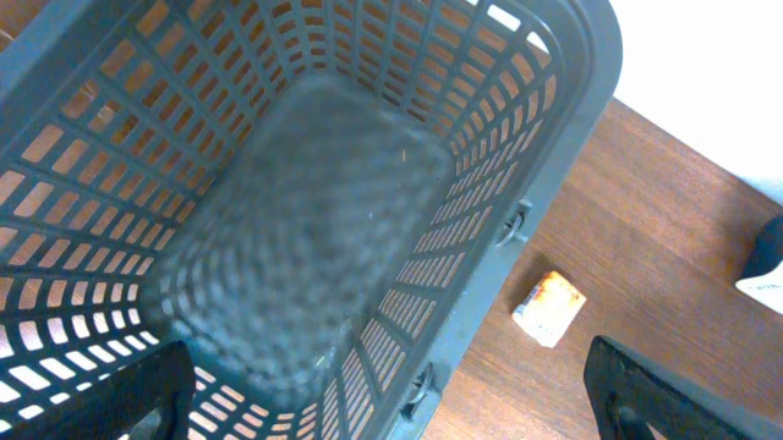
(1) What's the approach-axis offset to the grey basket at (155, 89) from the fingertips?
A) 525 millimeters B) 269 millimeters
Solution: B)
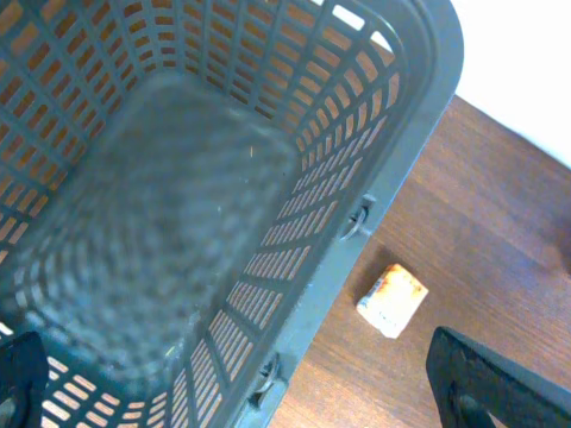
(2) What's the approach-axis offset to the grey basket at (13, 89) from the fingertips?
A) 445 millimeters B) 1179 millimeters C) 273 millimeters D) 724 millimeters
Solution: C)
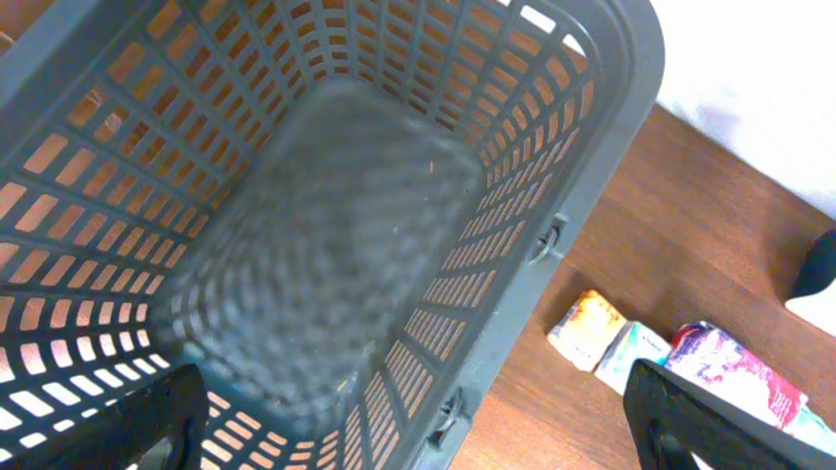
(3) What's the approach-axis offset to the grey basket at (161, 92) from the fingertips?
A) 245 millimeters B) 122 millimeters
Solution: A)
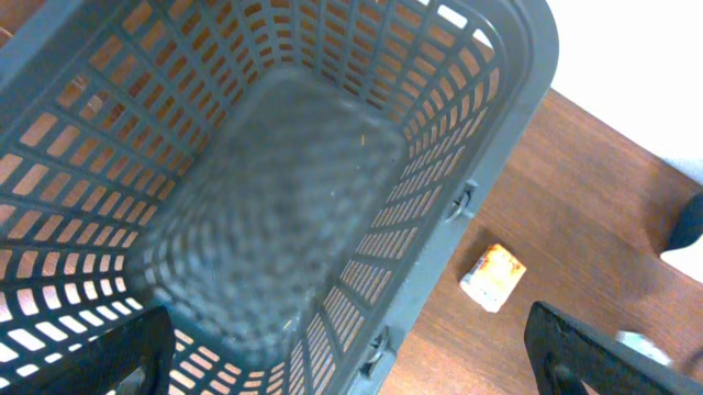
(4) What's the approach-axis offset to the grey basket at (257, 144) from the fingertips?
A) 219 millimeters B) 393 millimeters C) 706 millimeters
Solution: B)
